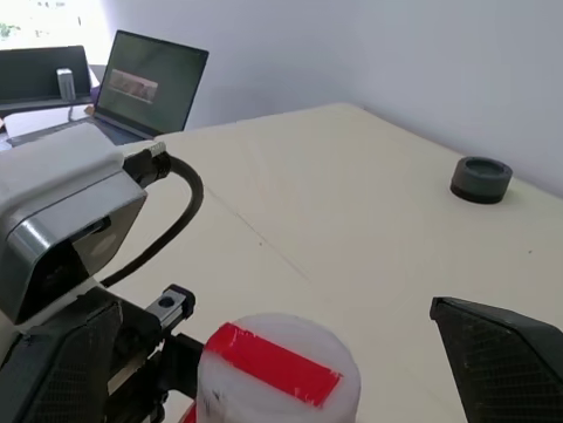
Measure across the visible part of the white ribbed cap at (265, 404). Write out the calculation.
Real size ≈ 3.7 cm
Opposite edges: (198, 393), (355, 419)
Size in pixels = √((355 - 198)² + (419 - 393)²) = 159 px
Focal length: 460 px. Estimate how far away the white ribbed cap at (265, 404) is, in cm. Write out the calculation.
Distance from the camera = focal length × real size / size in pixels = 460 × 3.7 / 159 = 10.7 cm
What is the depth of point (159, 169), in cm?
16.4
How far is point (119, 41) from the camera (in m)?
1.089
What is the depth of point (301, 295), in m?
0.428
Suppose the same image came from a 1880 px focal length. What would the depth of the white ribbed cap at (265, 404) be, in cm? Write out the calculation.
Distance from the camera = focal length × real size / size in pixels = 1880 × 3.7 / 159 = 43.7 cm
